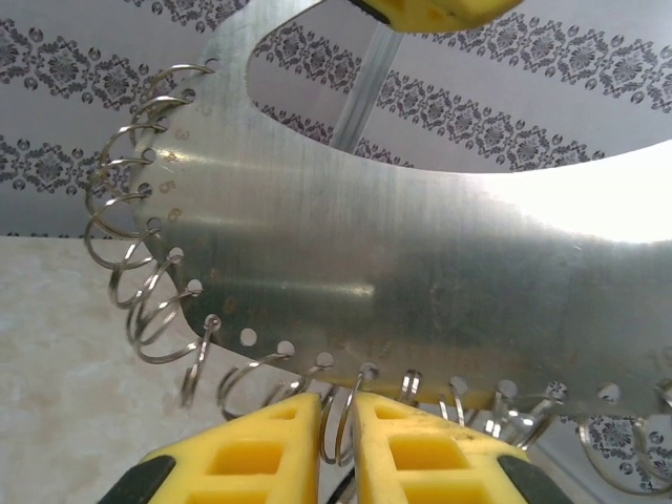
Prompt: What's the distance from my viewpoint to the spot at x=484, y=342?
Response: About 8.6 cm.

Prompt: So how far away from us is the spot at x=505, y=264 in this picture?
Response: Its depth is about 8.5 cm.

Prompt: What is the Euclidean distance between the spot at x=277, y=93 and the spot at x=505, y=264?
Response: Roughly 68.8 cm in a straight line.

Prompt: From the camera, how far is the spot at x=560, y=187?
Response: Approximately 8.5 cm.

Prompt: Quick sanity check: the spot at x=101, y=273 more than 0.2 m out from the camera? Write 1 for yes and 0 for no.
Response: 1

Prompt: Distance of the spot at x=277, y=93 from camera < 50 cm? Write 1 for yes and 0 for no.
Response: 0

